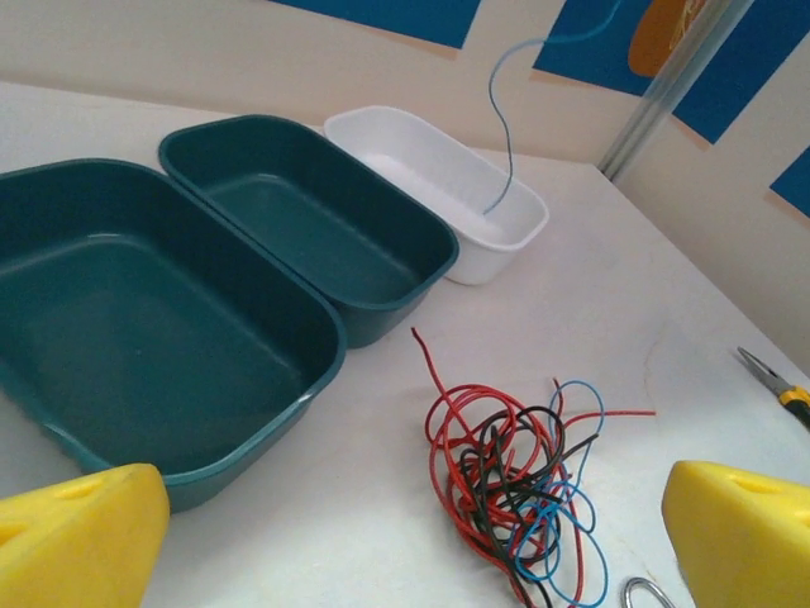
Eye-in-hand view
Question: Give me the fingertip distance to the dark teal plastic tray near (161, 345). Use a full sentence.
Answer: The distance separating the dark teal plastic tray near (161, 345) from the fingertips is 29.5 cm.

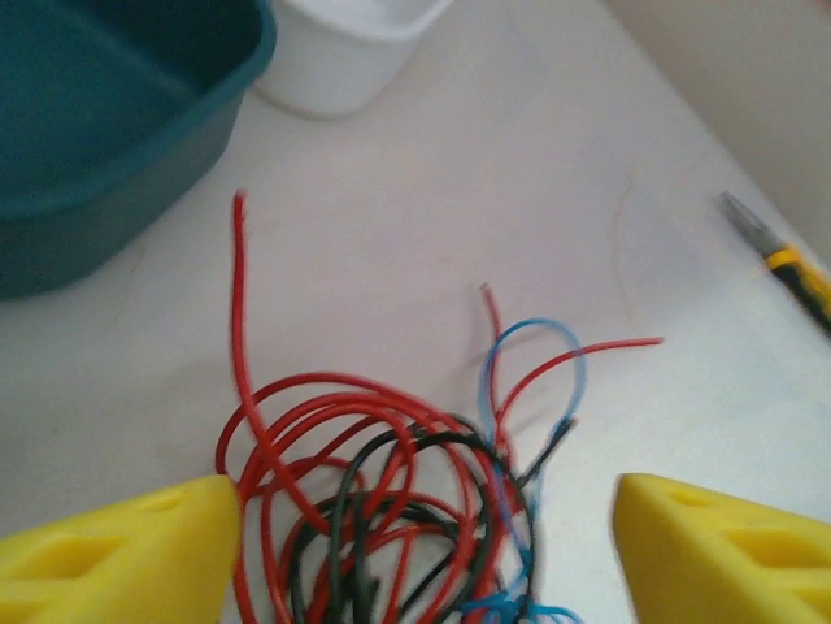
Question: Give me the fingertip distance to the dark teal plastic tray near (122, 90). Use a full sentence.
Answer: The distance separating the dark teal plastic tray from the fingertips is 22.7 cm.

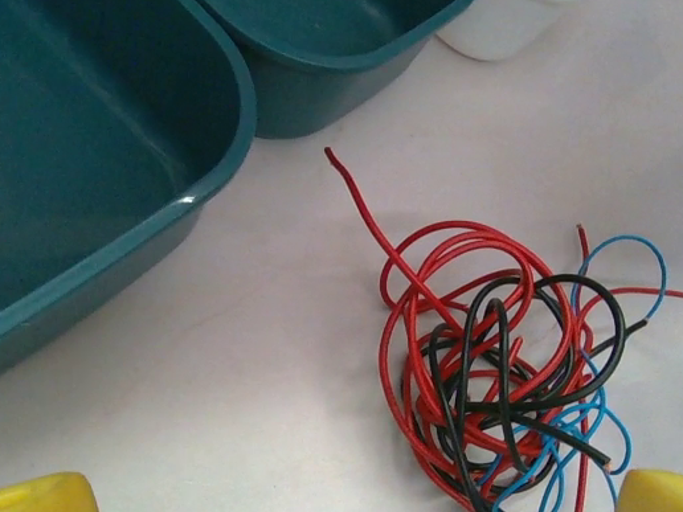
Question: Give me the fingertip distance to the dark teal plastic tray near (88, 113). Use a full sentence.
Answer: The distance separating the dark teal plastic tray near (88, 113) from the fingertips is 20.1 cm.

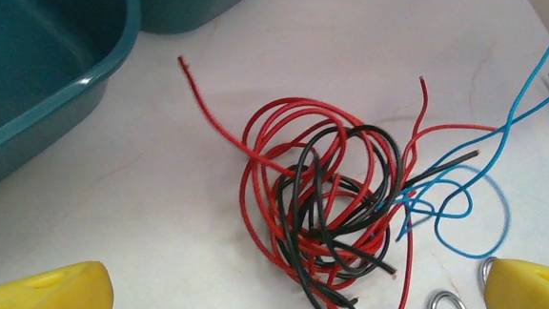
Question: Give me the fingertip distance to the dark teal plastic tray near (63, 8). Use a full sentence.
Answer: The distance separating the dark teal plastic tray near (63, 8) from the fingertips is 19.7 cm.

